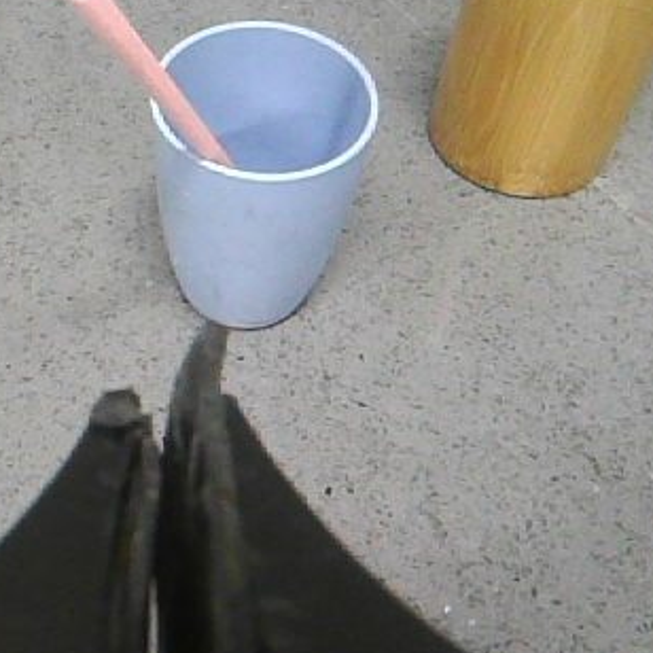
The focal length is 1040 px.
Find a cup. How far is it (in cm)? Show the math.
Location: (261, 204)
Edge pixels: (158, 147), (352, 202)
Span in the image = sqrt((352 - 158)^2 + (202 - 147)^2) = 202 px
Real span ≈ 7.0 cm
Depth = focal length * real span / span in the image = 1040 * 7.0 / 202 = 36.0 cm
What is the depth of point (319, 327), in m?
0.421
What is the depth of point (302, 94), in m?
0.392
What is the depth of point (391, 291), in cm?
43.3
